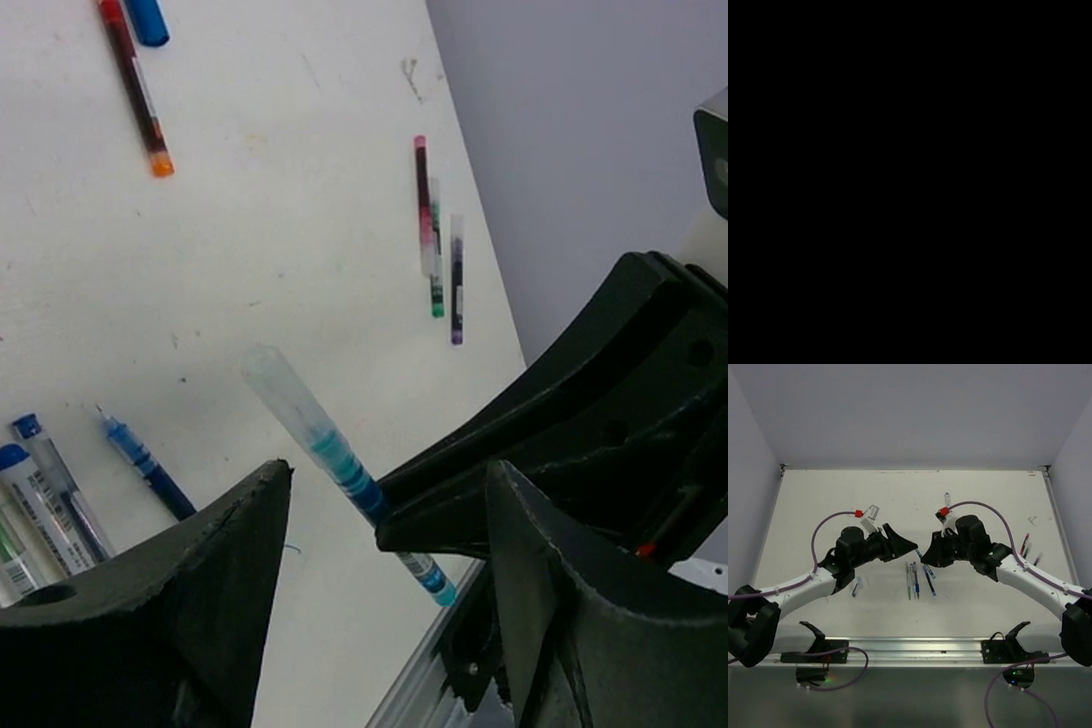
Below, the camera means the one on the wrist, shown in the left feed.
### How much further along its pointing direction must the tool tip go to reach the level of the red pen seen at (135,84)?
0.224 meters

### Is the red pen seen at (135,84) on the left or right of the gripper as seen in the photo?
left

